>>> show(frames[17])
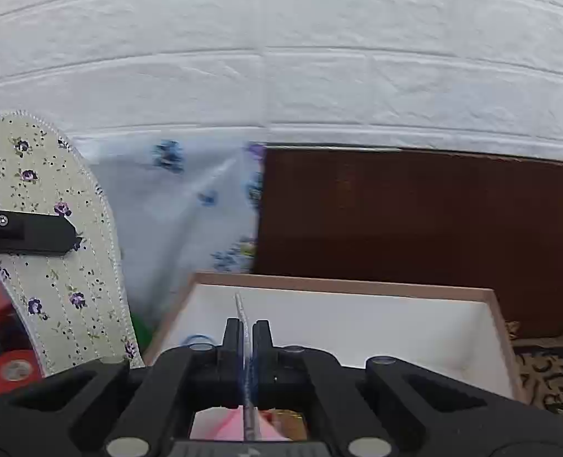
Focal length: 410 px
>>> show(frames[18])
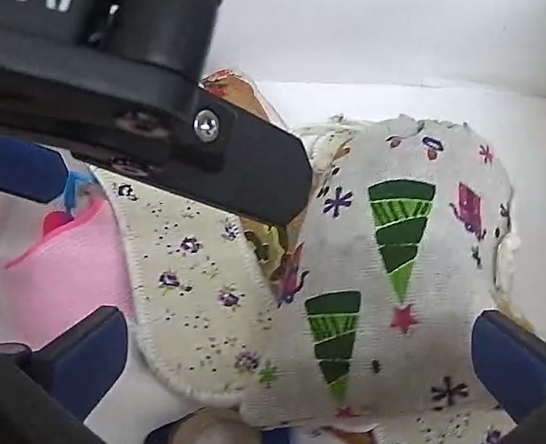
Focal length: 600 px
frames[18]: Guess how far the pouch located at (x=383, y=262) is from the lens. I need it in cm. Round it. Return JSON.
{"estimate_cm": 18}
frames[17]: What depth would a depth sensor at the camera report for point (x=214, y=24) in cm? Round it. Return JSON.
{"estimate_cm": 35}
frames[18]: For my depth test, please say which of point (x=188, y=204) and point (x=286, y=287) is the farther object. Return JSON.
{"estimate": "point (x=188, y=204)"}
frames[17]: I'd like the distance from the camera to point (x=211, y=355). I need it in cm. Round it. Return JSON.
{"estimate_cm": 10}
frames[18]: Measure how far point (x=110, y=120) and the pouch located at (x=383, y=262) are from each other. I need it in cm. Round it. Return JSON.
{"estimate_cm": 13}
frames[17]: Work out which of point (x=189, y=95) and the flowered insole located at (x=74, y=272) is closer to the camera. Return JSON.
{"estimate": "flowered insole located at (x=74, y=272)"}
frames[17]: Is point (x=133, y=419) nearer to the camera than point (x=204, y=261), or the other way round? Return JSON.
{"estimate": "point (x=133, y=419)"}
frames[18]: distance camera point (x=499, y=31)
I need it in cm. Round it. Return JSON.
{"estimate_cm": 28}
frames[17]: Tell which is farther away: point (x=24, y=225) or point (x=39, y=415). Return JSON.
{"estimate": "point (x=24, y=225)"}
